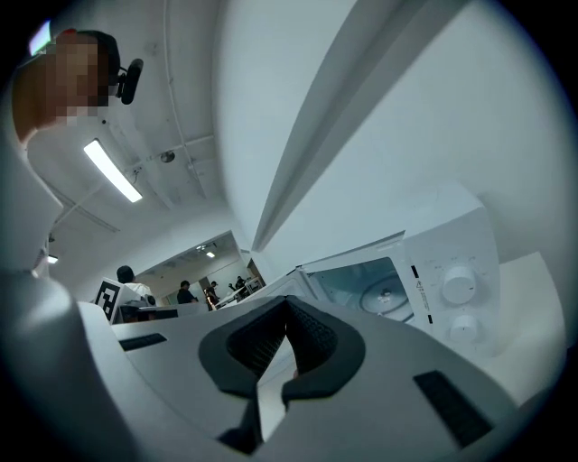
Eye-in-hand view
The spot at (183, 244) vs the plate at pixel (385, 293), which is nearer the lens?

the plate at pixel (385, 293)

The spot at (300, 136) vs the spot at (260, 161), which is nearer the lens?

the spot at (300, 136)

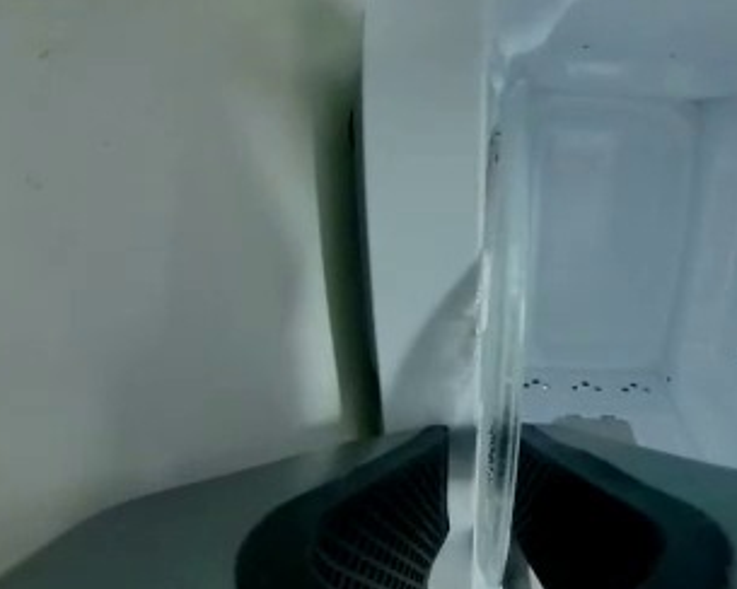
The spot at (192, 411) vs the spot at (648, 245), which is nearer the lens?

the spot at (192, 411)

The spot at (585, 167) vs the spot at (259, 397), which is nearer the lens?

the spot at (259, 397)

